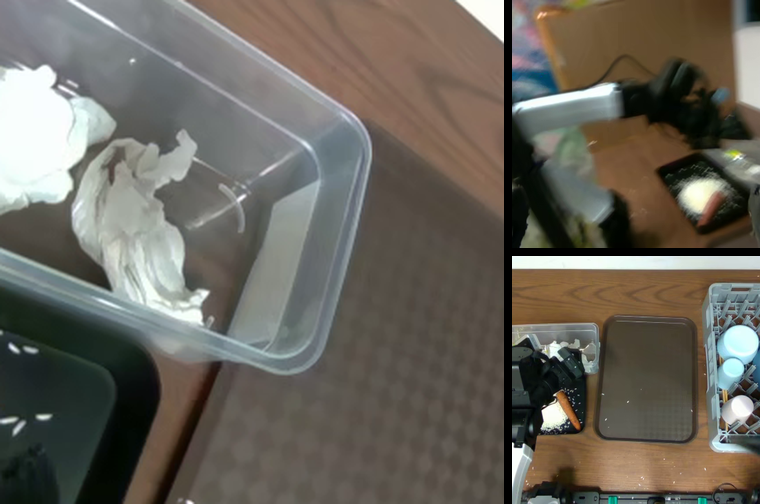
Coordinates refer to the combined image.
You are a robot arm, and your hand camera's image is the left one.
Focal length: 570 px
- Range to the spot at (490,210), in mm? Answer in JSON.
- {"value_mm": 433}
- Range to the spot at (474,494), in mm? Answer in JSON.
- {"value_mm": 371}
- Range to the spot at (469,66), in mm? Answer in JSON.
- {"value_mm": 483}
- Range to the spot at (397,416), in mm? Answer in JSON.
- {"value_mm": 359}
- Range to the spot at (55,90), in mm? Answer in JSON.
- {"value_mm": 297}
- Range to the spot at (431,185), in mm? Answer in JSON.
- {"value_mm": 418}
